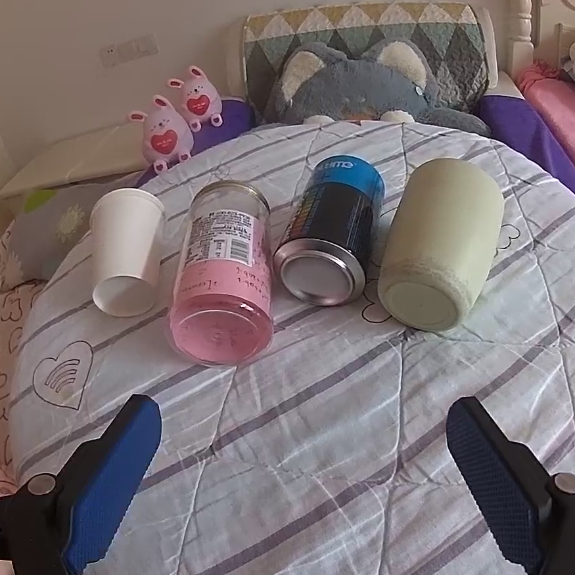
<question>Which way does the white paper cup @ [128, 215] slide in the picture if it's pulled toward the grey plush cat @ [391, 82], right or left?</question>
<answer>Right</answer>
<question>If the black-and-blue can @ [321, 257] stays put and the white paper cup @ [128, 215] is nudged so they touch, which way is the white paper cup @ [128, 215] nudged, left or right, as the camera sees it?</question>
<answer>Right</answer>
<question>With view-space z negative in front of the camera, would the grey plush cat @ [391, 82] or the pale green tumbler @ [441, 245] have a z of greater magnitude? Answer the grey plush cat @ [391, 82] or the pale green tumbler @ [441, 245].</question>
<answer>The grey plush cat</answer>
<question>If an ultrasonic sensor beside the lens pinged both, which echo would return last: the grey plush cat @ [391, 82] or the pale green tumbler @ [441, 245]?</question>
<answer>The grey plush cat</answer>
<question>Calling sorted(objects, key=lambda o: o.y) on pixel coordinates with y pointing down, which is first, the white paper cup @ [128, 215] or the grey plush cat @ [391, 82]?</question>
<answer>The grey plush cat</answer>
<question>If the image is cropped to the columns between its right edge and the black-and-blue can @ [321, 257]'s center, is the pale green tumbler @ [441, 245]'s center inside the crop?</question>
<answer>Yes</answer>
